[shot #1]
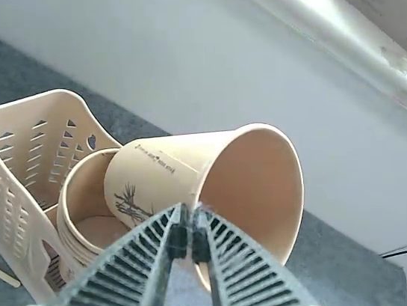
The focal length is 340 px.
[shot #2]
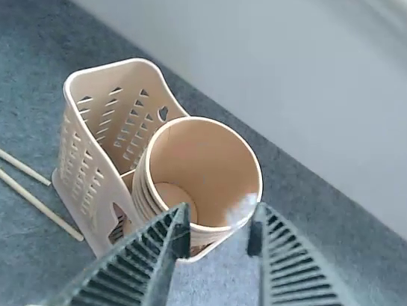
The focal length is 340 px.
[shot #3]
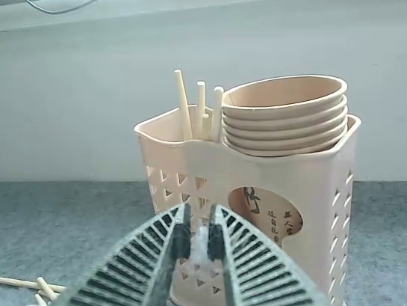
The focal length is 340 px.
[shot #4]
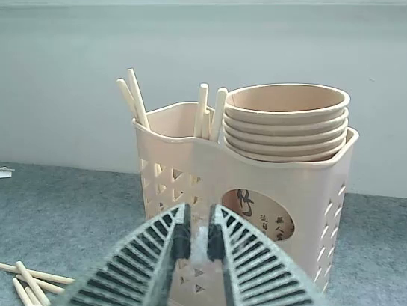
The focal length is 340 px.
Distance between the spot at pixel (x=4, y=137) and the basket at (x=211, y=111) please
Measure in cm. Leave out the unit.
51
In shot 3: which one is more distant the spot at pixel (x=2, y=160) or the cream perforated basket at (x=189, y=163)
spot at pixel (x=2, y=160)
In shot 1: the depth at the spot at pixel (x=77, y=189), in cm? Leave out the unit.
22
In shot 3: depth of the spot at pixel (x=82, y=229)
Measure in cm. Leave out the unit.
43
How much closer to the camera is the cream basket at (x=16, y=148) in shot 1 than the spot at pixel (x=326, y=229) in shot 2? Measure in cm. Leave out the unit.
21
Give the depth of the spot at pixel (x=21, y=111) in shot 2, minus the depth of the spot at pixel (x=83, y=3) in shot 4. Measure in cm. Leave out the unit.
-8
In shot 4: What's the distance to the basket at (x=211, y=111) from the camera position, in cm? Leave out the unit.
20
